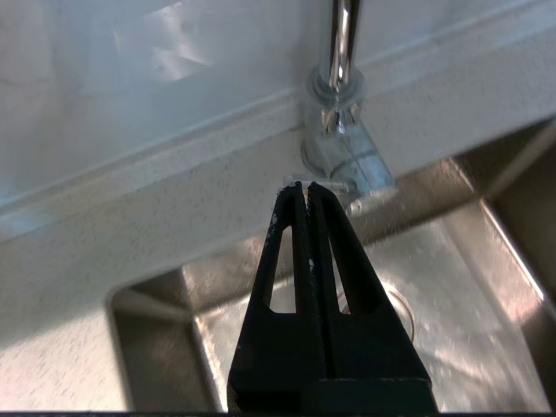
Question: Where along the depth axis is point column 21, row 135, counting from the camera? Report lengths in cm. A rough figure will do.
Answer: 28 centimetres

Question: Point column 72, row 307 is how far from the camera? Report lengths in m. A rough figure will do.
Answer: 0.36 metres

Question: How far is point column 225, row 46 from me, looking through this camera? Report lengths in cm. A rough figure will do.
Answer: 29 centimetres

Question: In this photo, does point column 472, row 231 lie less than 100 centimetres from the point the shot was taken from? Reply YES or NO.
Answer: YES

